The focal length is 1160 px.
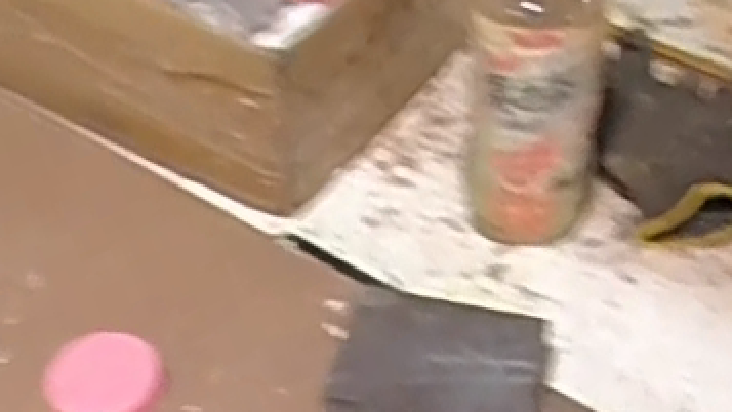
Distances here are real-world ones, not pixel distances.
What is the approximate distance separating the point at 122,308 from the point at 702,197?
31.8 centimetres

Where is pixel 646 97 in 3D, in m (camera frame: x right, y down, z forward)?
(0.169, -0.066, 0.690)

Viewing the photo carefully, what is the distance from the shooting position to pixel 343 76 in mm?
644

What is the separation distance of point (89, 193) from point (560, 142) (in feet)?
0.864

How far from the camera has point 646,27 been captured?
2.606 feet

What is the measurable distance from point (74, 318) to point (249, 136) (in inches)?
5.16

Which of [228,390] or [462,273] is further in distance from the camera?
[462,273]

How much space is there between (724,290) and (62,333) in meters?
0.354

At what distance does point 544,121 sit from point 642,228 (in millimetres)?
109

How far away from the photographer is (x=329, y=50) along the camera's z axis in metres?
0.619

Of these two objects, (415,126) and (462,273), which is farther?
(415,126)

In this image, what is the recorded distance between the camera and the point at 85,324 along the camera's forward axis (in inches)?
23.81

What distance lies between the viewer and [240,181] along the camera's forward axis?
26.50 inches

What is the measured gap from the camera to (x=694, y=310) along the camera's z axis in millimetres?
625

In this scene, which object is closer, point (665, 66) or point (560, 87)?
point (560, 87)

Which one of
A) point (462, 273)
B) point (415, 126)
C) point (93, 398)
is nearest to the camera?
point (93, 398)

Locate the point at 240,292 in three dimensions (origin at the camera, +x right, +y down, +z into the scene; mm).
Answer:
(-66, 46, 624)

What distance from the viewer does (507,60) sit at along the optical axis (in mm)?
565

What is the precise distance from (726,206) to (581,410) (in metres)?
0.162

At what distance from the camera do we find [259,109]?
617mm

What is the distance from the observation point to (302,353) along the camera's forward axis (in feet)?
1.945

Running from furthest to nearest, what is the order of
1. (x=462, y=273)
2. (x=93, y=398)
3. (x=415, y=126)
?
(x=415, y=126), (x=462, y=273), (x=93, y=398)

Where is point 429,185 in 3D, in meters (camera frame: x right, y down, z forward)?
(0.038, -0.012, 0.692)
